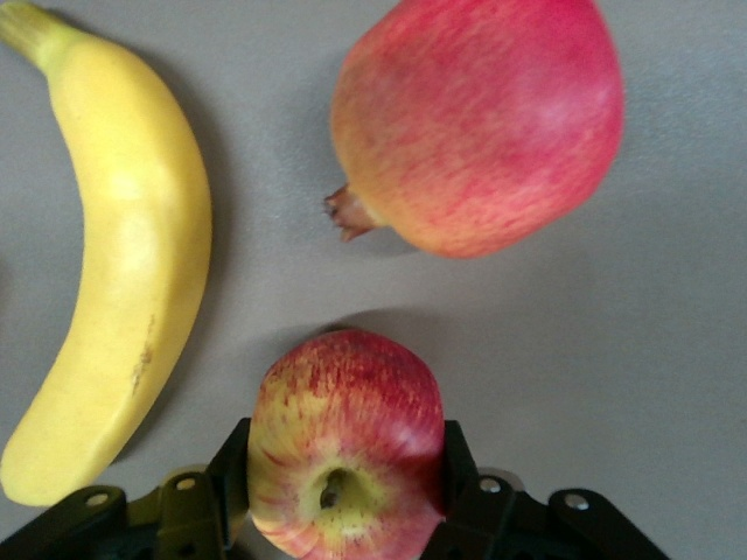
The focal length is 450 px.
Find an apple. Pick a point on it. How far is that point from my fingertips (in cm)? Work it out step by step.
Where the fingertips would meet: pixel (348, 455), depth ≈ 16.4 cm
Apple: pixel (346, 466), depth ≈ 12.9 cm
Forward = object depth − fingertip depth = 12.9 − 16.4 = -3.5 cm
Right of the fingertips ≈ 0.1 cm
Down from the fingertips ≈ -1.1 cm
Distance = √(forward² + right² + down²) = √((-3.5)² + 0.1² + (-1.1)²) = 3.7 cm
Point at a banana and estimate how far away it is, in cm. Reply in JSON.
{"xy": [141, 175], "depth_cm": 14.0}
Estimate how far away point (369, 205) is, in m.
0.12
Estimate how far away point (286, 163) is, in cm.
17.1
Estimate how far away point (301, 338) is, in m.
0.19
